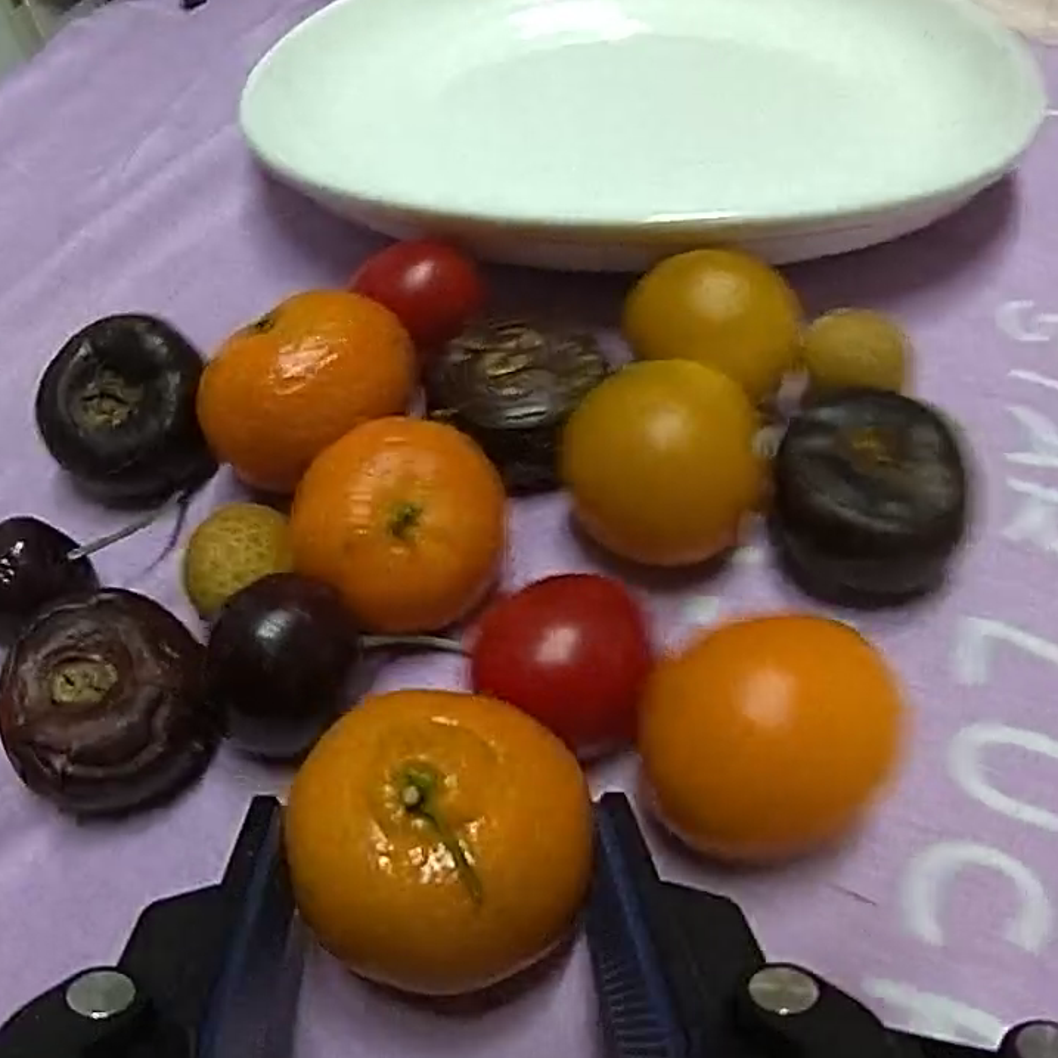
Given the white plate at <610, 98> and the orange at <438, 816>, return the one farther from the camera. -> The white plate.
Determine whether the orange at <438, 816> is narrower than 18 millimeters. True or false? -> False.
